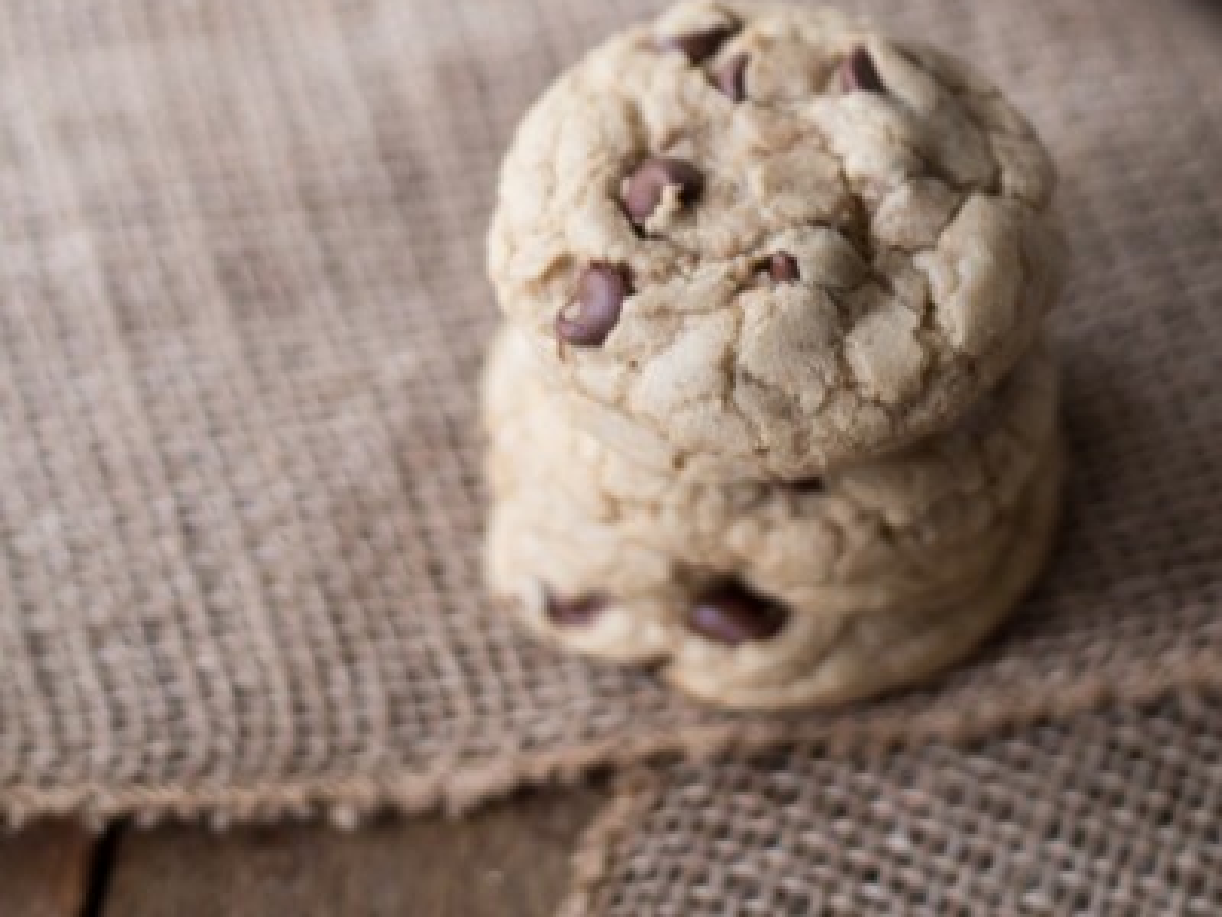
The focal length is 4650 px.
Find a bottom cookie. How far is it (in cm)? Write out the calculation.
Position in the image: (774, 634)
Edge pixels: (536, 628), (1012, 609)
Size in pixels = √((1012 - 536)² + (628 - 609)²) = 476 px
Physical size ≈ 6.1 cm
Depth = focal length · physical size / size in pixels = 4650 · 6.1 / 476 = 59.6 cm
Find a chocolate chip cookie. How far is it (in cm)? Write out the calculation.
Position in the image: (771, 236)
Edge pixels: (496, 224), (1058, 249)
Size in pixels = √((1058 - 496)² + (249 - 224)²) = 563 px
Physical size ≈ 6.7 cm
Depth = focal length · physical size / size in pixels = 4650 · 6.7 / 563 = 55.3 cm
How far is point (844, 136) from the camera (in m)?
0.56
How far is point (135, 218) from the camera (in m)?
0.65
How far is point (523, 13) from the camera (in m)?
0.68
